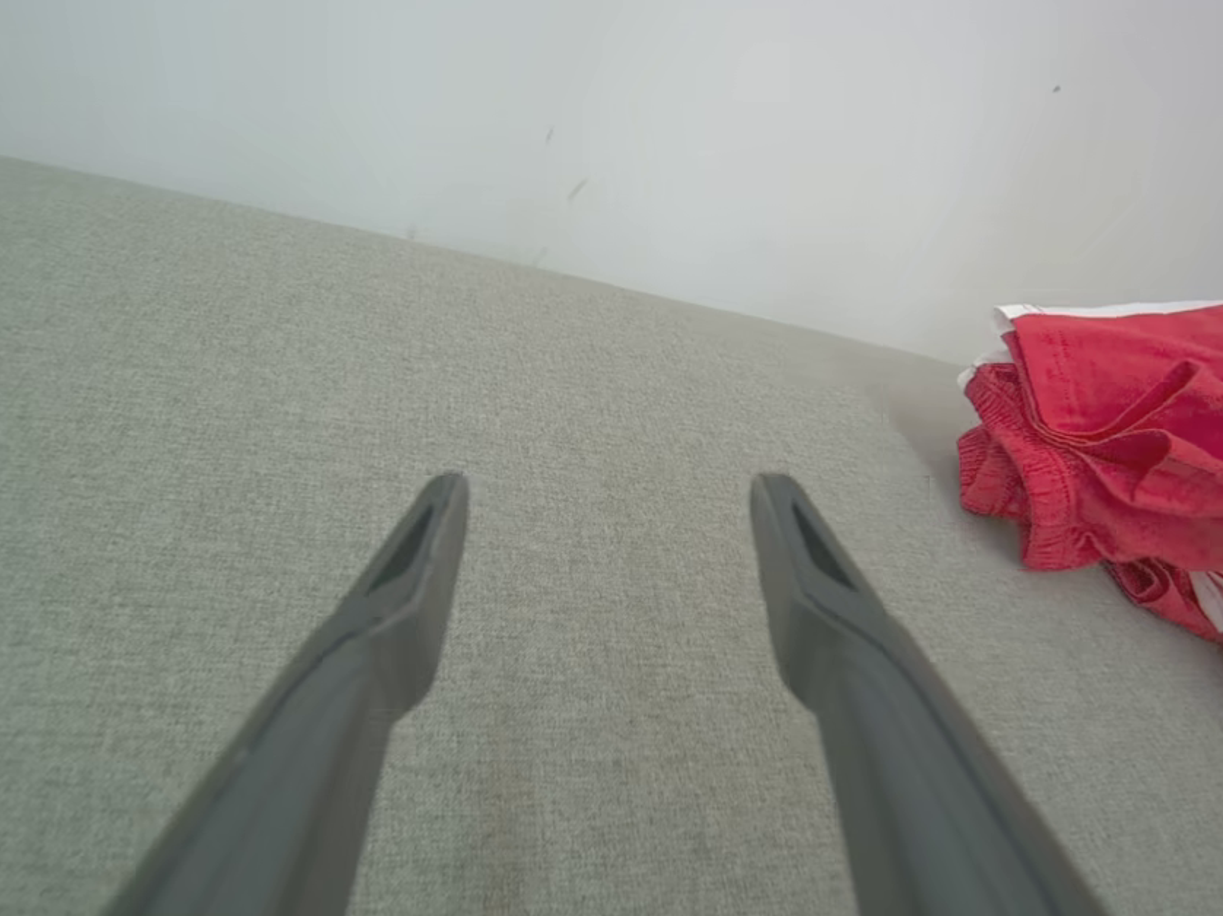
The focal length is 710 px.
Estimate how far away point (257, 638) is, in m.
0.17
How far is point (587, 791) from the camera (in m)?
0.17
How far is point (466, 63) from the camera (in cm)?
48.3
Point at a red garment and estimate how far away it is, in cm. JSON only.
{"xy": [1163, 460], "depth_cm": 27.9}
